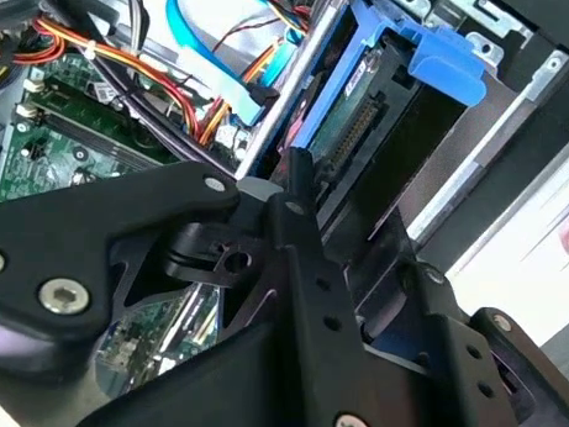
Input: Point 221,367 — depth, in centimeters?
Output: Depth: 7.3 cm.
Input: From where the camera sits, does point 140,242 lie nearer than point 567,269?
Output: yep
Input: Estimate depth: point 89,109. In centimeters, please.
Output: It's roughly 34.2 cm from the lens.
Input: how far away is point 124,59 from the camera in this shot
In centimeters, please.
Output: About 25.6 cm from the camera.
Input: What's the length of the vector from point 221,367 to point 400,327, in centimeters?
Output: roughly 6.2 cm
